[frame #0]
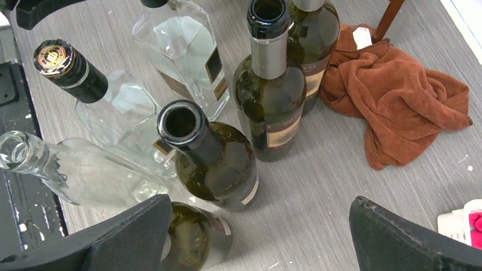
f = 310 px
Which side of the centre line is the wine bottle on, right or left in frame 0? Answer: Right
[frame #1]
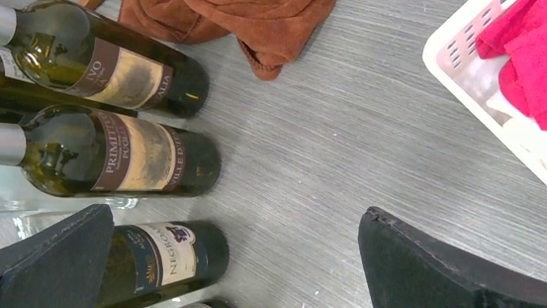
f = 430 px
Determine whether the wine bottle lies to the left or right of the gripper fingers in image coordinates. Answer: Left
